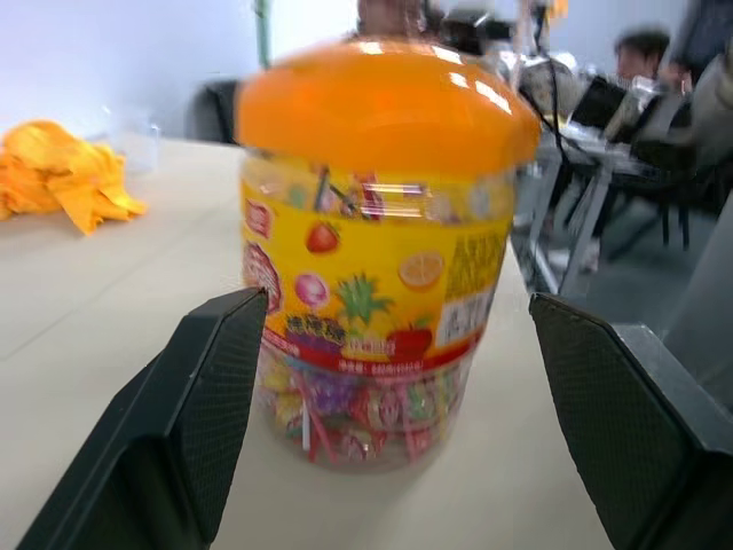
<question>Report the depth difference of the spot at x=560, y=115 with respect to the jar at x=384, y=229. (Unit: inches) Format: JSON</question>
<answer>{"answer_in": 11.9}</answer>
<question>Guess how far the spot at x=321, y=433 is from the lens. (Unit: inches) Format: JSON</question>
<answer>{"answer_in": 8.2}</answer>
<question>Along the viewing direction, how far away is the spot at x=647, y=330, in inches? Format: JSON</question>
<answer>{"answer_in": 2.9}</answer>
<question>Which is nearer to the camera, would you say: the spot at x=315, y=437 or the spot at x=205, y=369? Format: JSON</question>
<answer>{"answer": "spot at x=205, y=369"}</answer>
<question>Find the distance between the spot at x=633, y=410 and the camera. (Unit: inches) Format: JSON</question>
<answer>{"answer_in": 2.6}</answer>
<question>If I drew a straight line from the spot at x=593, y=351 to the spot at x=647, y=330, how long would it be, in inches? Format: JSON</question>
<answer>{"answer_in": 0.4}</answer>
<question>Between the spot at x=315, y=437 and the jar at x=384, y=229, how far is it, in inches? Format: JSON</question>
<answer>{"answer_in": 4.4}</answer>
